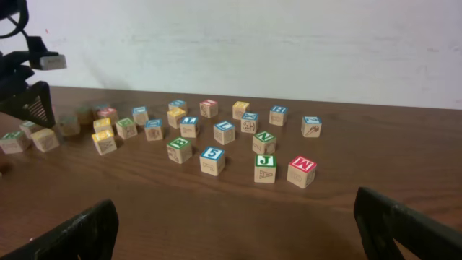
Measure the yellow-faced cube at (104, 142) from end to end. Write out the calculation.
Physical size: about 4.1 cm
Opposite edges: (101, 131), (108, 152)
Apparent size = sqrt((108 - 101)^2 + (152 - 131)^2) = 22 px
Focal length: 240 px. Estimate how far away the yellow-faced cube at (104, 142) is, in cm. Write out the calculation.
Depth = focal length * physical size / apparent size = 240 * 4.1 / 22 = 44.7 cm
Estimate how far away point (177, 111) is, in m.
0.493
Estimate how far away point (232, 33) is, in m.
0.558
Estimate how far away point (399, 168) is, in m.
0.364
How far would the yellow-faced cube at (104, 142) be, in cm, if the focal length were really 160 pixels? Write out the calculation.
Depth = focal length * physical size / apparent size = 160 * 4.1 / 22 = 29.8 cm
